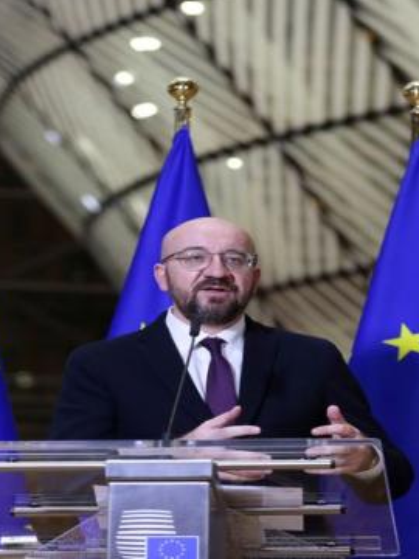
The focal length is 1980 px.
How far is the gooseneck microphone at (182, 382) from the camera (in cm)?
426.2
